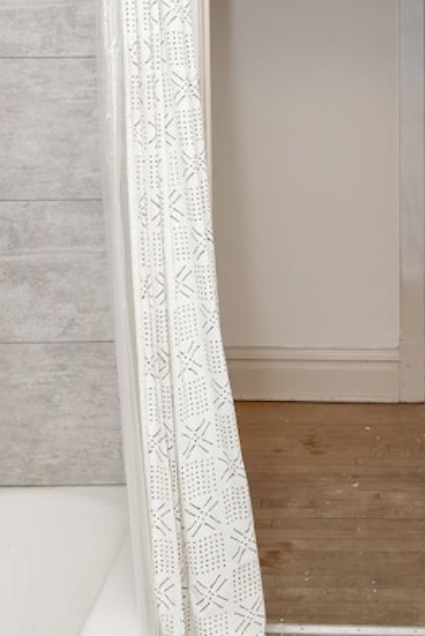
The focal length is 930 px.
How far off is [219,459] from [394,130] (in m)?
2.46

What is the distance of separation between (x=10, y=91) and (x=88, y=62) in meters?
0.20

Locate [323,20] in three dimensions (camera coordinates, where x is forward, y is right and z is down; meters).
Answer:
(3.90, 0.48, -1.29)

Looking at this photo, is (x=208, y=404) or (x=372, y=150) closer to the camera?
(x=208, y=404)

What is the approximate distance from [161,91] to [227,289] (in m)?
2.52

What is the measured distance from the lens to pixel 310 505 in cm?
330

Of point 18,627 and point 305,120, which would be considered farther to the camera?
point 305,120

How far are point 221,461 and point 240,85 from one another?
247 centimetres

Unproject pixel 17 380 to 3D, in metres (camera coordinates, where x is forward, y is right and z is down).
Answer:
(2.37, -0.47, 0.14)

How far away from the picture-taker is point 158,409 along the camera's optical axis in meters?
1.83

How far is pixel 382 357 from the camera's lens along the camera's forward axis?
13.8ft

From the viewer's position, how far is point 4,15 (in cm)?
215

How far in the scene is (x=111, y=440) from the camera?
239 cm

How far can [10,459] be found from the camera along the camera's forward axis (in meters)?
2.43

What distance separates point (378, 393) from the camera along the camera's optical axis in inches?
167

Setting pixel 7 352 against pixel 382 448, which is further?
pixel 382 448

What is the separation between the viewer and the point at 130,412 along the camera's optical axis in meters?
1.83

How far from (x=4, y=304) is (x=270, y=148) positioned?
2018mm

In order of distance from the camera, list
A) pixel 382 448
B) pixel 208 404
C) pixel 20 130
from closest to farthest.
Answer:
1. pixel 208 404
2. pixel 20 130
3. pixel 382 448

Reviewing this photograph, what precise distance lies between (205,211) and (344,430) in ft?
7.41

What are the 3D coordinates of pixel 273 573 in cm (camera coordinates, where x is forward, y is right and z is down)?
(285, 18, 72)

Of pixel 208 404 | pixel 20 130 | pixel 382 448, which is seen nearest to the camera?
pixel 208 404

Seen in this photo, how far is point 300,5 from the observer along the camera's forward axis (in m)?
3.89
